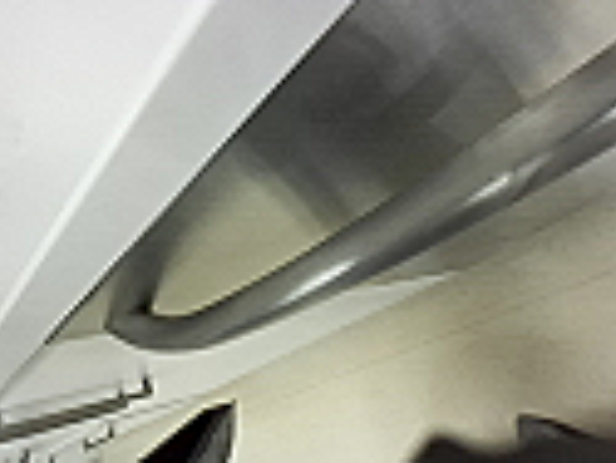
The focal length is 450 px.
[INFO] farther one between the point at <455, 426> and the point at <155, 224>: The point at <455, 426>
[INFO] the point at <421, 406> range from camera: 99 cm
[INFO] extra depth of the point at <170, 184> over the point at <204, 27>: 6 cm
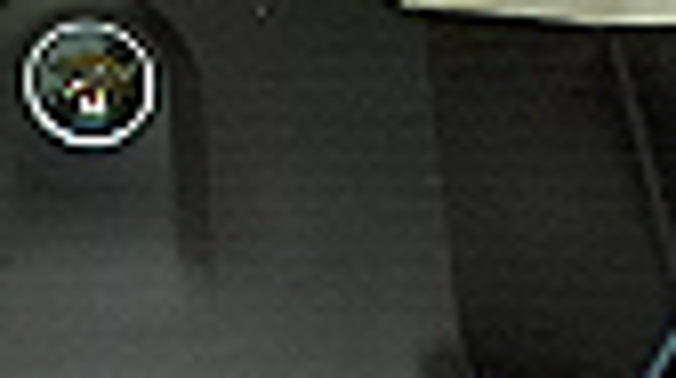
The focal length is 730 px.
[INFO] farther one between the point at <261, 68> and the point at <663, 76>: The point at <663, 76>
[INFO] the point at <342, 277> range from camera: 34 cm
[INFO] extra depth of the point at <655, 229> over the point at <181, 92>: 14 cm
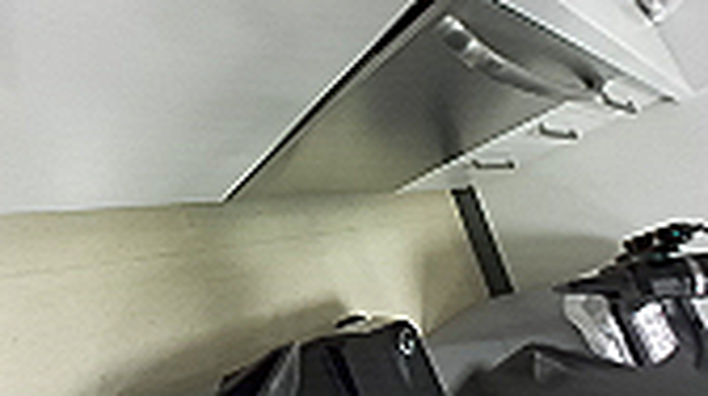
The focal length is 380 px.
[INFO] farther one between the point at <689, 179> and the point at <528, 191>: The point at <528, 191>
[INFO] the point at <419, 225> range from camera: 153 cm
